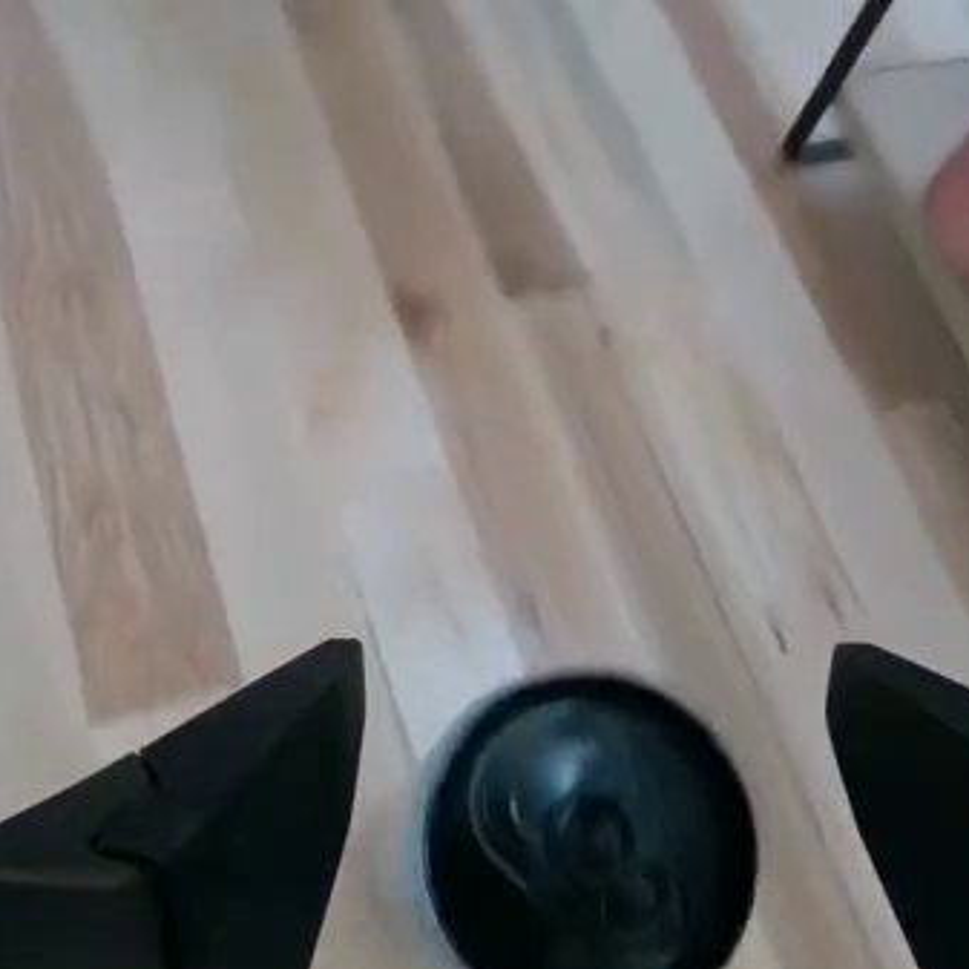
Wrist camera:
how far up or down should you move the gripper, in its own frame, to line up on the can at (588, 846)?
Just 1.7 inches down.
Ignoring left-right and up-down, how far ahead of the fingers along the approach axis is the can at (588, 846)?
About 0.9 inches.
